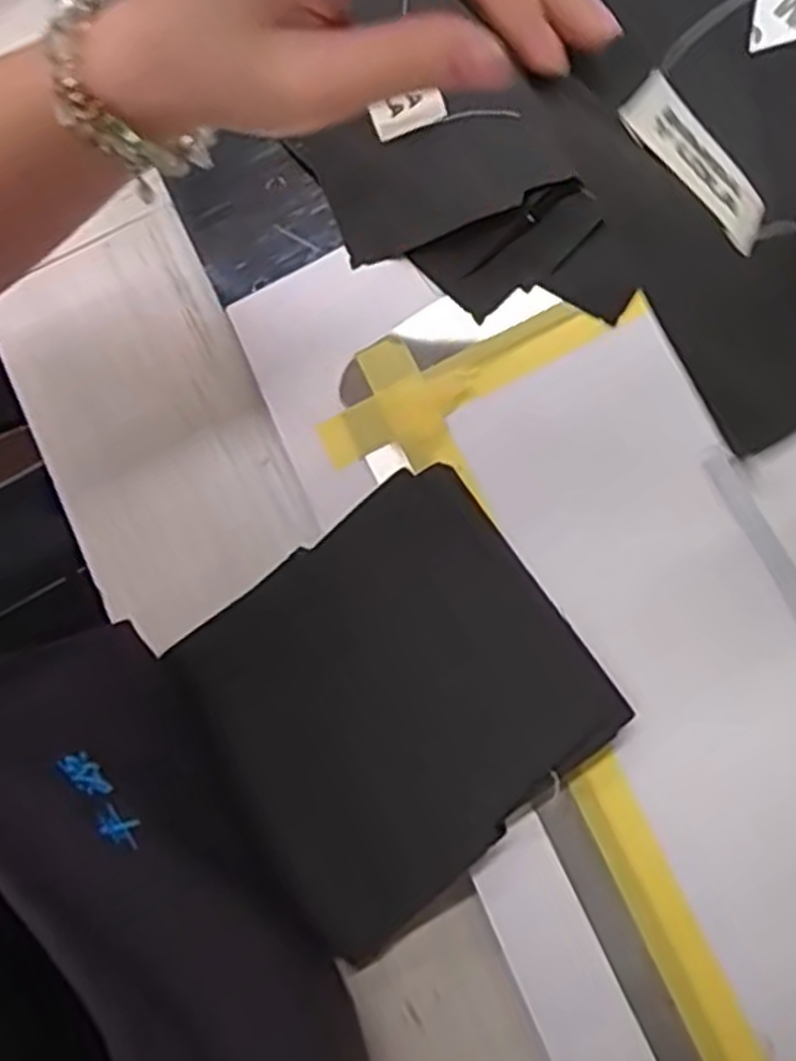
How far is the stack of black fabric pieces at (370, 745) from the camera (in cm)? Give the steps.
Edges: (252, 825), (546, 594)
Physical size ~ 16.5 cm
Size in the image = sqrt((546 - 252)**2 + (825 - 594)**2) = 374 px
Focal length ~ 890 px
Depth = focal length * physical size / size in the image = 890 * 16.5 / 374 = 39.3 cm
